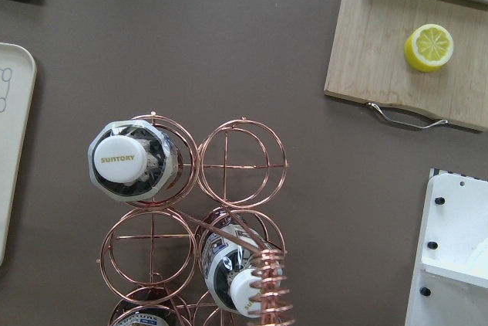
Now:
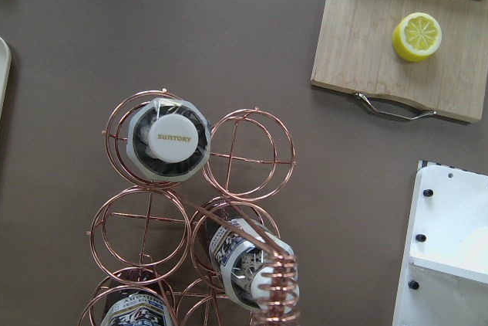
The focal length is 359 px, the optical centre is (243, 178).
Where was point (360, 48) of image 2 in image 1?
[372, 58]
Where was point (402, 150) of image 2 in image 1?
[414, 158]
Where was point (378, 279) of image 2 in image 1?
[389, 285]
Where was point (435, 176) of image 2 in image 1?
[447, 184]
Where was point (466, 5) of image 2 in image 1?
[478, 16]
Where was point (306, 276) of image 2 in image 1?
[319, 281]
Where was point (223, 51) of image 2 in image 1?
[239, 62]
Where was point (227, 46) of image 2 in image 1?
[243, 57]
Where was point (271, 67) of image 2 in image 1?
[286, 77]
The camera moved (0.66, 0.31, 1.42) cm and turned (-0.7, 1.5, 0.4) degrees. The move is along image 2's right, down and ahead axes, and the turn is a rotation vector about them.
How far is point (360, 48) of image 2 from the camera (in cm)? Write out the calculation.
Match in image 1: (372, 58)
Lens distortion: small
With the camera's turn undone = (372, 58) rotated by (0.7, -1.5, -0.4) degrees = (361, 53)
Disparity in y = 53 - 48 = 5 px, too small to triangulate
Estimated depth ~ 47.5 cm
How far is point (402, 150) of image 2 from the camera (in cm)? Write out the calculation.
Match in image 1: (414, 158)
Lens distortion: small
With the camera's turn undone = (414, 158) rotated by (0.7, -1.5, -0.4) degrees = (403, 153)
Disparity in y = 153 - 150 = 3 px, too small to triangulate
Estimated depth ~ 48.6 cm
